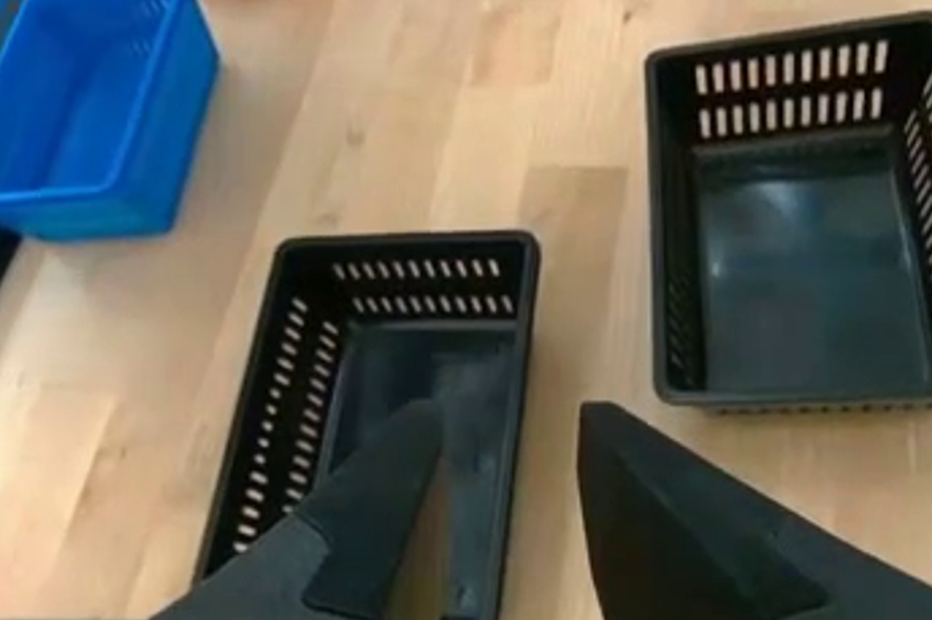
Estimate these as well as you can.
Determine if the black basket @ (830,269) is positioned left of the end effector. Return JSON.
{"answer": false}
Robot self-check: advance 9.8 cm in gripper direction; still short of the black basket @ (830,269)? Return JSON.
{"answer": true}
